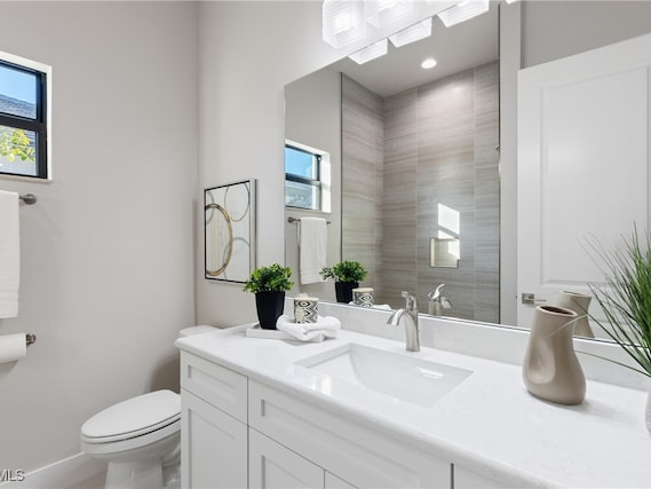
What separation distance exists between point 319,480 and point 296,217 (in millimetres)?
1103

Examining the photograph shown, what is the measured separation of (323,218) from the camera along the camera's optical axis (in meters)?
1.58

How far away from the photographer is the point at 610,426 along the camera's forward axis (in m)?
0.69

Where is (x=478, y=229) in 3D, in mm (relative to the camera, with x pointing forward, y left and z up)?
(1141, -502, 49)

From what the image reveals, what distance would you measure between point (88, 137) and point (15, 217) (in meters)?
0.55

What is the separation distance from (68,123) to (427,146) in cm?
178

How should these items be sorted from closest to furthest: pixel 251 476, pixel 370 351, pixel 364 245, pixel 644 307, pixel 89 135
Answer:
pixel 644 307
pixel 251 476
pixel 370 351
pixel 364 245
pixel 89 135

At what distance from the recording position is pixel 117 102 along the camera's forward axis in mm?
1885

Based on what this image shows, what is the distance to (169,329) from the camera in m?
2.12

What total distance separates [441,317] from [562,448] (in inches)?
23.8

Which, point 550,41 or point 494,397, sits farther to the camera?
point 550,41

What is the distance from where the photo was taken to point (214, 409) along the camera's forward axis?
1.13 metres

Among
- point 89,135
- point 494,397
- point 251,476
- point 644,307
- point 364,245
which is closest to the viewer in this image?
point 644,307

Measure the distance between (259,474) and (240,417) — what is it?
0.53 ft

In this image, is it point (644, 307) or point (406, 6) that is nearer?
point (644, 307)

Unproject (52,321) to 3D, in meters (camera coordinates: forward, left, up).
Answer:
(1.65, 1.38, -0.39)

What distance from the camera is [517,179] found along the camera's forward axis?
107 centimetres

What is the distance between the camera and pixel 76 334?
1728 mm

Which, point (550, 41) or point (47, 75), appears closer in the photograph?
point (550, 41)

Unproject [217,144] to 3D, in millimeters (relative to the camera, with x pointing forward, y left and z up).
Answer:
(2094, 673, 621)

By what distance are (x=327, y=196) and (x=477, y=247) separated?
0.68 meters

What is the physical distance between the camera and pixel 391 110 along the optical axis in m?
1.34

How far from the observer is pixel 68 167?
1702mm
